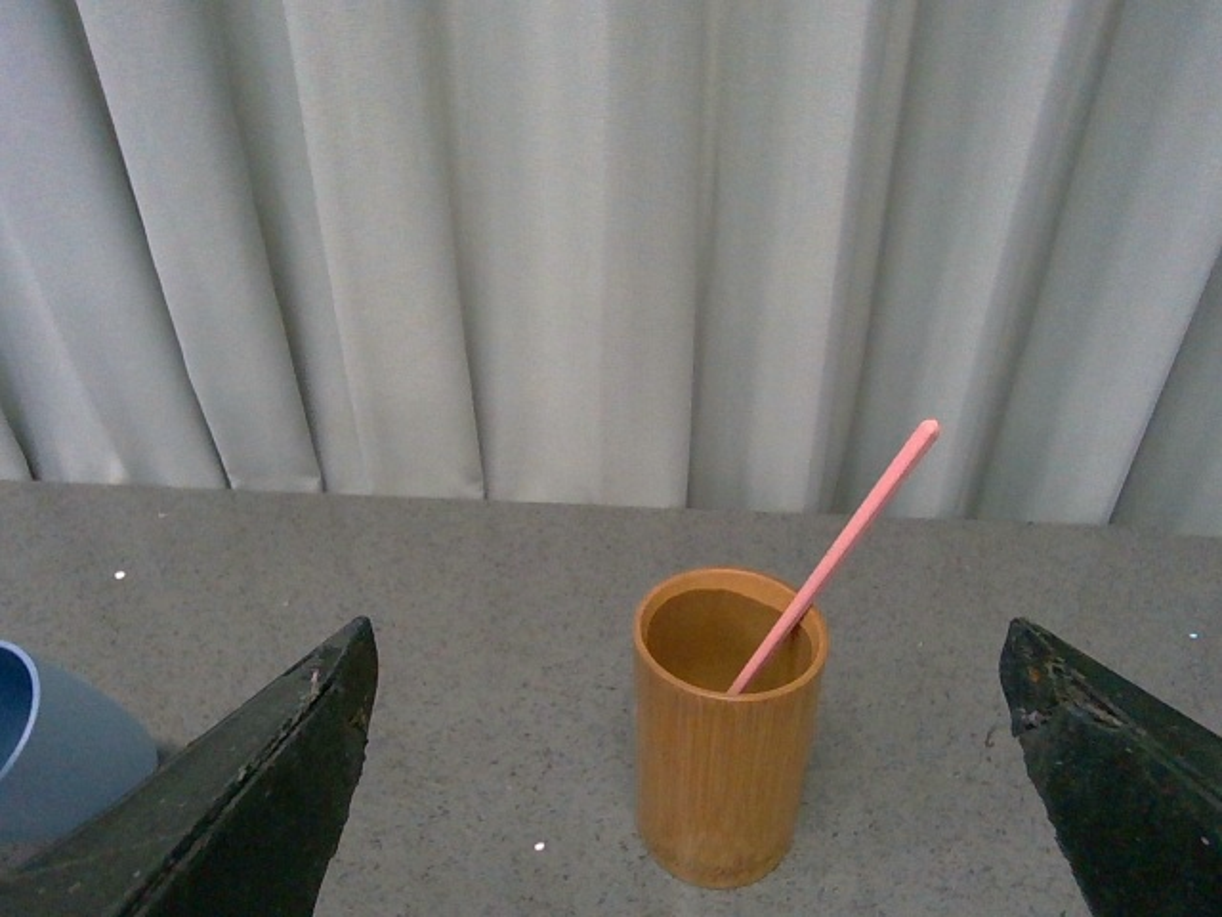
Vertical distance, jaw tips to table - 11.2 inches
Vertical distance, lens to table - 13.9 inches
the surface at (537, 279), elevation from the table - 7.3 inches
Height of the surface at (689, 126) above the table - 11.5 inches
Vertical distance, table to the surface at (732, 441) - 1.7 inches
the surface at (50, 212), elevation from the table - 9.3 inches
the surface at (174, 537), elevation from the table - 0.0 inches
